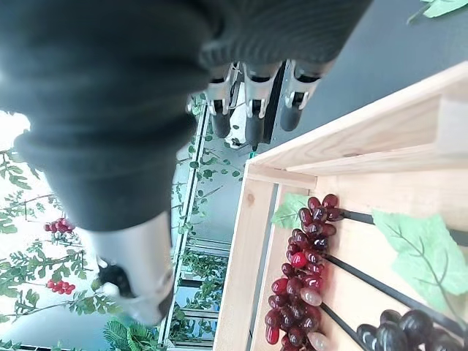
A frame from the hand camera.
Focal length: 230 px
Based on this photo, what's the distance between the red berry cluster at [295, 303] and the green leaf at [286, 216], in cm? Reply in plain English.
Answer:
The segment joining the red berry cluster at [295, 303] and the green leaf at [286, 216] has a length of 14.3 cm.
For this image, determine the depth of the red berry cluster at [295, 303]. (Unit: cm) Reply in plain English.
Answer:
Relative to the camera, the red berry cluster at [295, 303] sits at a depth of 32.9 cm.
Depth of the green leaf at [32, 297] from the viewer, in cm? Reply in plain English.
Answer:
The green leaf at [32, 297] lies at roughly 102.4 cm from the camera.
